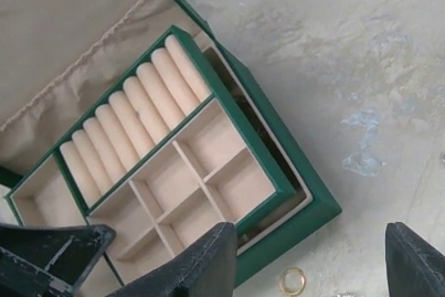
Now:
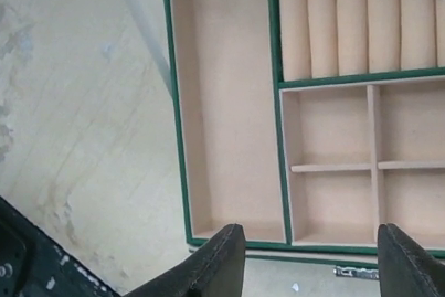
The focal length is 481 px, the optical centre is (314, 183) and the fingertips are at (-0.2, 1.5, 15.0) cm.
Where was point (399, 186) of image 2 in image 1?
[179, 229]
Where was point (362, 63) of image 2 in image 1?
[122, 171]
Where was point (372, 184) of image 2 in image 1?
[160, 235]
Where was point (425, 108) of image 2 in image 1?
[169, 178]
